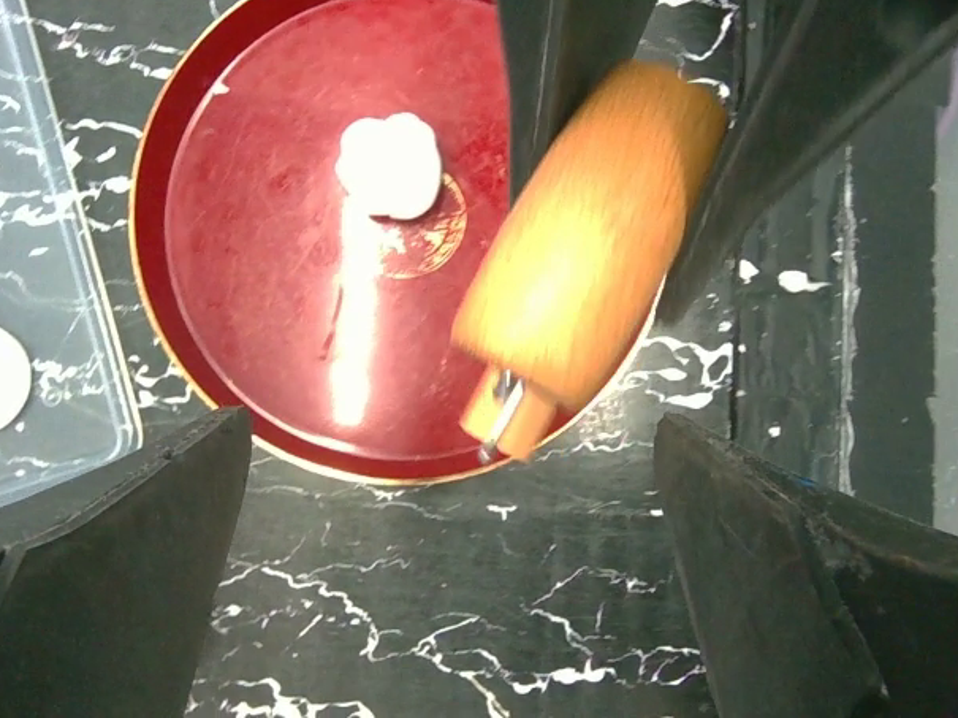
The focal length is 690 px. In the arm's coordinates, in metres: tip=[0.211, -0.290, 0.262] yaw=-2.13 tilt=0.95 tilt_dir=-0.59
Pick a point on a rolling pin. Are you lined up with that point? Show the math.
Rolling pin: at (558, 301)
Spot straight below the gripper: (433, 406)
Gap right in the picture ≈ 0.016 m
Gap up in the picture ≈ 0.021 m
Picture right, in the arm's axes = (cos(yaw), sin(yaw)) = (cos(-2.13), sin(-2.13)) = (-0.531, -0.848)
Picture up, in the arm's axes = (-sin(yaw), cos(yaw)) = (0.848, -0.531)
Move = gap right · picture right + gap up · picture up = 0.016 · (-0.531, -0.848) + 0.021 · (0.848, -0.531) = (0.009, -0.025) m
Target = tip + move = (0.211, -0.290) + (0.009, -0.025) = (0.220, -0.315) m
Distance to move = √(0.009² + (-0.025)²) = 0.027 m
Lined up (within 0.02 m)? 0.027 ≥ 0.02, so no
